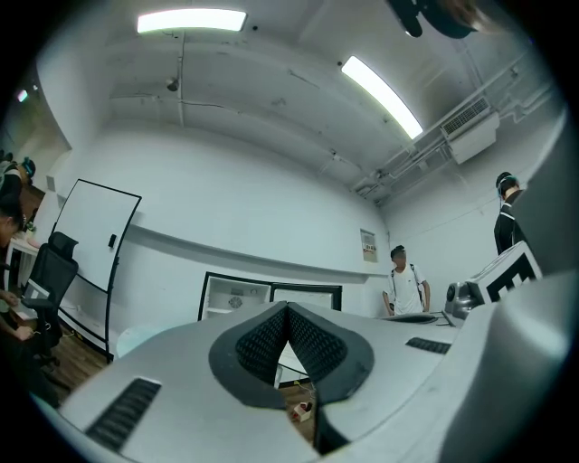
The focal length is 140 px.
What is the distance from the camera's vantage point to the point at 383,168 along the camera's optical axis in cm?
211.8

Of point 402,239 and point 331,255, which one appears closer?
point 331,255

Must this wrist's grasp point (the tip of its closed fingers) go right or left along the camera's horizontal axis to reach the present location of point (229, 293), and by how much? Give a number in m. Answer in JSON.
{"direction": "left", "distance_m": 0.441}

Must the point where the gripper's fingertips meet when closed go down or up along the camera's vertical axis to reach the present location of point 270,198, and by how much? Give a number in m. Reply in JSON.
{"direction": "up", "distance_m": 0.464}

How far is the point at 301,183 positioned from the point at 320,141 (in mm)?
693

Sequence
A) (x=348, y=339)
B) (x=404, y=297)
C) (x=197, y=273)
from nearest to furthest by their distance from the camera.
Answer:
(x=348, y=339), (x=197, y=273), (x=404, y=297)

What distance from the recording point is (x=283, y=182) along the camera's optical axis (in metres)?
1.816

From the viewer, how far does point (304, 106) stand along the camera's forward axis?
146.0cm

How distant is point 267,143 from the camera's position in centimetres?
186.0

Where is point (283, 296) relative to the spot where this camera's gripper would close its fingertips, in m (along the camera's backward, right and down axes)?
(-0.606, -0.043, 0.303)

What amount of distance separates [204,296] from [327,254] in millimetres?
1428

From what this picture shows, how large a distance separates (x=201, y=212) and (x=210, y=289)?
2.789ft

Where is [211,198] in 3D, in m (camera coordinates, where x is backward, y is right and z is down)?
(-1.321, -0.840, -0.360)

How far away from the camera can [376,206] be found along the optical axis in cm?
275.6

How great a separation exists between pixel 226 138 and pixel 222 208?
1.220 meters

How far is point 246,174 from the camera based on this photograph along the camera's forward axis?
1607mm

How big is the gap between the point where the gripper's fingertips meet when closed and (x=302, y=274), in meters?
1.576

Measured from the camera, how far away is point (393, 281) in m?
1.520

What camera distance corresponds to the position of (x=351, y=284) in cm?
186.3

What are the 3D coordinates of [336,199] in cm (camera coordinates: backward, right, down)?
(-216.1, 76.2, -54.2)

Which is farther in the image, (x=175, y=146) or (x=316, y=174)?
(x=316, y=174)

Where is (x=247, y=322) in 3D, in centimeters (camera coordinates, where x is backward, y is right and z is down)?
(-7.1, -2.5, 5.4)

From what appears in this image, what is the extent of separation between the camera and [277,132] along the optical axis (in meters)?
1.698

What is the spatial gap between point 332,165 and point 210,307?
2.432m

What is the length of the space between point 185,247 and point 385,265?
304.2 centimetres

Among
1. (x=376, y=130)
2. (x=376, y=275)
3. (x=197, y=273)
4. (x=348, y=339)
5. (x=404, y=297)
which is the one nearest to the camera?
(x=348, y=339)

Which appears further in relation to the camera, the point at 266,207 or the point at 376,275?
the point at 376,275
